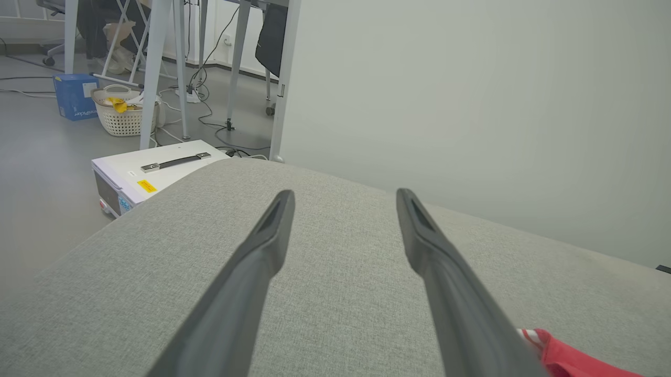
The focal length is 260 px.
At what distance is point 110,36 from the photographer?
1.545m

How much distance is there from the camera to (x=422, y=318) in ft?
0.795

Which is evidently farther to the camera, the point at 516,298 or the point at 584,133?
the point at 584,133

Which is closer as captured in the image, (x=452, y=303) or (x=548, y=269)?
(x=452, y=303)

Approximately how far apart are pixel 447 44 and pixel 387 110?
18.4 centimetres

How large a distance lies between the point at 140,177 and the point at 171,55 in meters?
2.050

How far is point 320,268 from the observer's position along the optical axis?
0.267 m

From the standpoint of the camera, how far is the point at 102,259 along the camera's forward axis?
0.225 metres

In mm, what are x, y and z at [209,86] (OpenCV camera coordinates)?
(-938, -708, 1916)

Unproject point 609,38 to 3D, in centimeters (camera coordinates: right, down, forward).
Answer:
(52.9, -27.3, 45.5)

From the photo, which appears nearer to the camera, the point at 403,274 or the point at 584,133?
the point at 403,274

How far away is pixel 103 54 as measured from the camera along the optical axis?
5.144 ft

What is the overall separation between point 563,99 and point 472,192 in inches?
10.70

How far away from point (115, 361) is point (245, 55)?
2.664m

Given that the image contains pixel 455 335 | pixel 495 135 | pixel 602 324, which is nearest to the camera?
pixel 455 335

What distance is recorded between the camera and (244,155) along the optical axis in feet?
3.640

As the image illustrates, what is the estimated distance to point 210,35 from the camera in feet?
7.255

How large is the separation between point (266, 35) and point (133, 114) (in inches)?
36.56

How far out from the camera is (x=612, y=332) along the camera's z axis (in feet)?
0.892

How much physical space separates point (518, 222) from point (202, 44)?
2257 mm

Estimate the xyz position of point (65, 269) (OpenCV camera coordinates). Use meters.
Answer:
(-0.234, 0.079, 0.210)

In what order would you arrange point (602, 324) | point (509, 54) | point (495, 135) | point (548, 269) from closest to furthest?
point (602, 324) < point (548, 269) < point (509, 54) < point (495, 135)

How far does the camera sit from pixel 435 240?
8.0 centimetres
